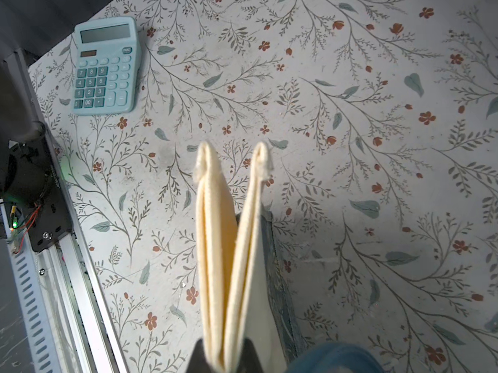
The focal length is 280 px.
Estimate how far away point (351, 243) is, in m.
0.33
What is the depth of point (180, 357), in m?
0.34
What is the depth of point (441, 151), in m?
0.32
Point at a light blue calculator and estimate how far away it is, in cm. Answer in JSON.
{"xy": [109, 60], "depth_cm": 46.8}
